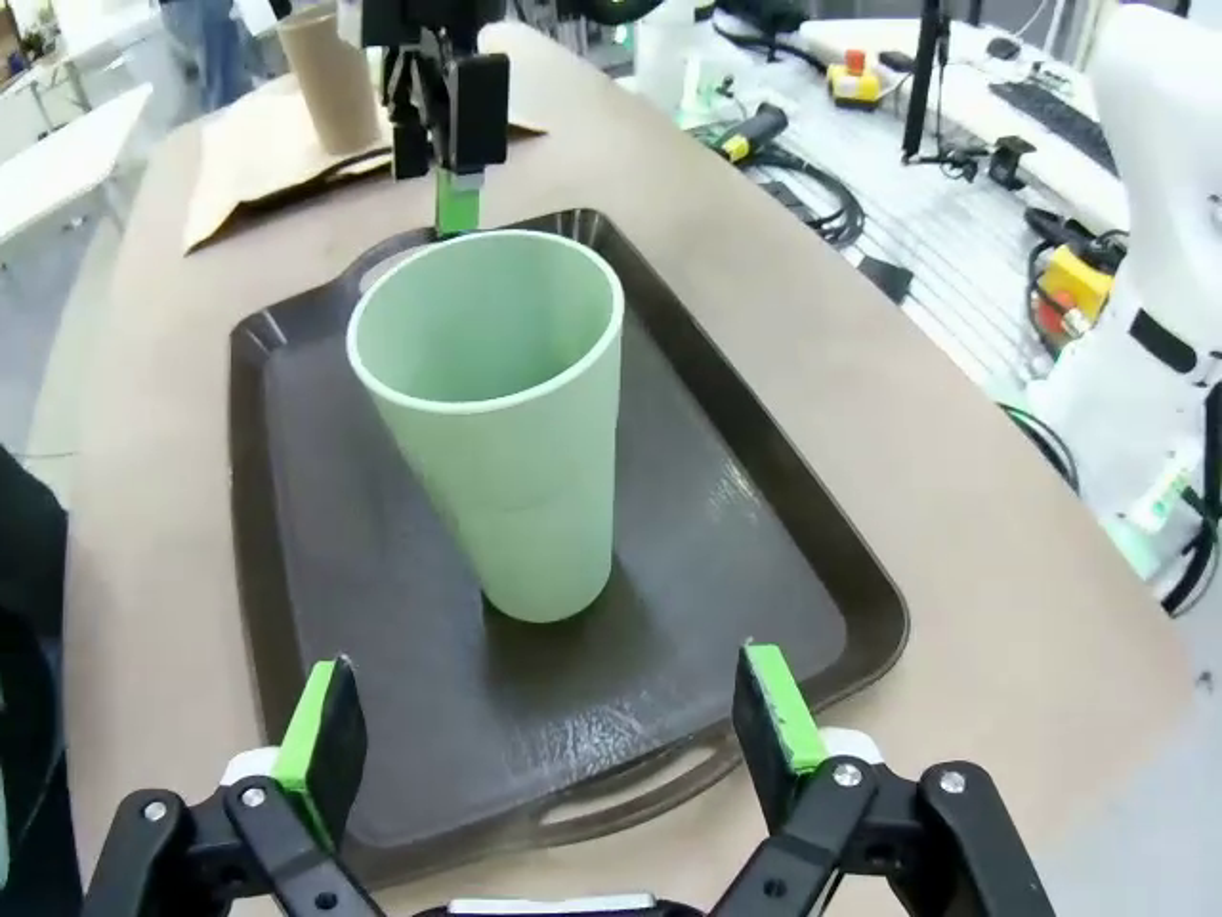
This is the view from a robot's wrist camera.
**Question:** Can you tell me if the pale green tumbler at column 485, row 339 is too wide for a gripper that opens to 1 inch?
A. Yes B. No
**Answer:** A. Yes

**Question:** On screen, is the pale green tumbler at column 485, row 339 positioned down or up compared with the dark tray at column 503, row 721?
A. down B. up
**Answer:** B. up

